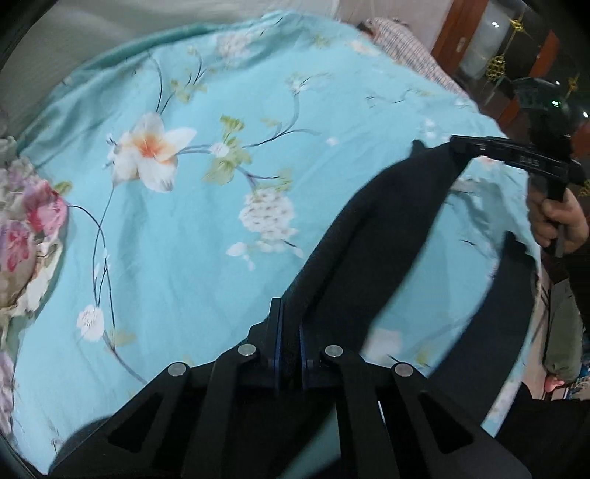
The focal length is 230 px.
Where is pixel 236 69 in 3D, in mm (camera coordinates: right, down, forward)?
(-79, -265, 252)

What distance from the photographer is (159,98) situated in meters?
0.196

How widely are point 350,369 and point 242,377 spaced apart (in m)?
0.037

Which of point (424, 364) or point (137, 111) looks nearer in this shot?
point (424, 364)

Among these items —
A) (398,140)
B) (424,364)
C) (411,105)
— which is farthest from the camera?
(411,105)

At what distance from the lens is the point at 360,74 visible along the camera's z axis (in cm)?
29.8

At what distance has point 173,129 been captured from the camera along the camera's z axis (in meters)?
0.197

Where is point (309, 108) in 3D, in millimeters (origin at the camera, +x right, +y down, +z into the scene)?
(23, -166, 231)

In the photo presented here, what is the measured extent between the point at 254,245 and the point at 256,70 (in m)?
0.275

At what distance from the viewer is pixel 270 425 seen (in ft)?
0.379

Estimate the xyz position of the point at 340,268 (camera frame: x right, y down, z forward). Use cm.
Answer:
(3.5, 1.3, 15.4)

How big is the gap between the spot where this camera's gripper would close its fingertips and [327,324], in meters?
0.031

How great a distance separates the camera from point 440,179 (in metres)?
0.195

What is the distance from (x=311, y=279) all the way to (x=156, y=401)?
0.326 ft

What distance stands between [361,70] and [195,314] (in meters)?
0.455

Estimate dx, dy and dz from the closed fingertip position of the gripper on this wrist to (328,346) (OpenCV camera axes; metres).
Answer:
(0.015, 0.002, -0.049)

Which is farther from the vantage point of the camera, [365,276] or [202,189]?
[202,189]

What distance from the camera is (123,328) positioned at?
124mm

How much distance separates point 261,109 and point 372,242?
18.9 cm

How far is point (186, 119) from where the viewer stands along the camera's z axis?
0.205 metres

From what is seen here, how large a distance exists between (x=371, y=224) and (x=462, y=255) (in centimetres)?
12.0

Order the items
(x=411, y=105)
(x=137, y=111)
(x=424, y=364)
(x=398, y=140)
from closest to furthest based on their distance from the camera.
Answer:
(x=424, y=364) < (x=137, y=111) < (x=398, y=140) < (x=411, y=105)

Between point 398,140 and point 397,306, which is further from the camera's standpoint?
point 398,140

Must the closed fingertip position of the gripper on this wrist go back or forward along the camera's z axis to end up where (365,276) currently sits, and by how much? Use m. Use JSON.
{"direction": "forward", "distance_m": 0.028}

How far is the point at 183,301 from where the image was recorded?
0.144m

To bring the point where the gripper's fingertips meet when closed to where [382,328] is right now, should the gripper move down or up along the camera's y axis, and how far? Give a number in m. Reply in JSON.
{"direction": "down", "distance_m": 0.026}

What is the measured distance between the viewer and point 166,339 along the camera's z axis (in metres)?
0.131
